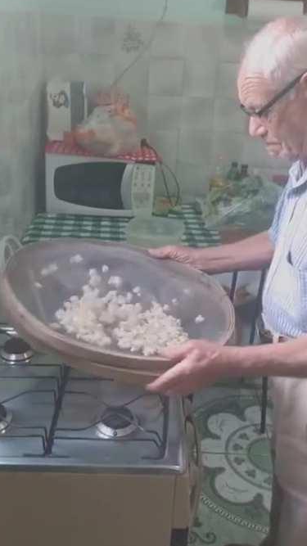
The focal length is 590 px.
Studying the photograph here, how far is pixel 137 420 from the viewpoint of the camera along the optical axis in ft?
3.31

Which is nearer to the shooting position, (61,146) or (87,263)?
(87,263)

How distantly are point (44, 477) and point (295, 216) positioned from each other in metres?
0.64

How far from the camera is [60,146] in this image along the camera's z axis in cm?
215

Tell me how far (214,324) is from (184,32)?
1.50 meters

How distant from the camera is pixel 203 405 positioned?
86.5 inches

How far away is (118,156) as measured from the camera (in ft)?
7.02

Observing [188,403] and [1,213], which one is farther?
[1,213]

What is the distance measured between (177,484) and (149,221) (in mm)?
1260

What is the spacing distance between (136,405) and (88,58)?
158cm

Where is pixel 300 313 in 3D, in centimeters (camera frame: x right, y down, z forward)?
(27, 7, 110)

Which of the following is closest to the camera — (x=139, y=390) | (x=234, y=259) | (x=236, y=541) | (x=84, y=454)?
(x=84, y=454)

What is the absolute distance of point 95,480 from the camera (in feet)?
3.01

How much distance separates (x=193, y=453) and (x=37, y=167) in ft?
4.69

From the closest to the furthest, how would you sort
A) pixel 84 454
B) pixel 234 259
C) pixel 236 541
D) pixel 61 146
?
1. pixel 84 454
2. pixel 234 259
3. pixel 236 541
4. pixel 61 146

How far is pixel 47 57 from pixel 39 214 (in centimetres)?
58

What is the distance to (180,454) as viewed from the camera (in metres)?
0.93

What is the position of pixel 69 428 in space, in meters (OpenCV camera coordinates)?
(-0.14, 0.26, 0.98)

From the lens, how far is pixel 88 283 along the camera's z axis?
117cm

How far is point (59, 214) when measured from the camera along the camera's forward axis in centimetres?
219

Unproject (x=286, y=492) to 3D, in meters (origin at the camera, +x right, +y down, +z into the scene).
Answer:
(0.27, 0.45, 1.22)

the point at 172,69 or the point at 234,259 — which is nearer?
the point at 234,259

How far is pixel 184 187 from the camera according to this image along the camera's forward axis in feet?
7.98
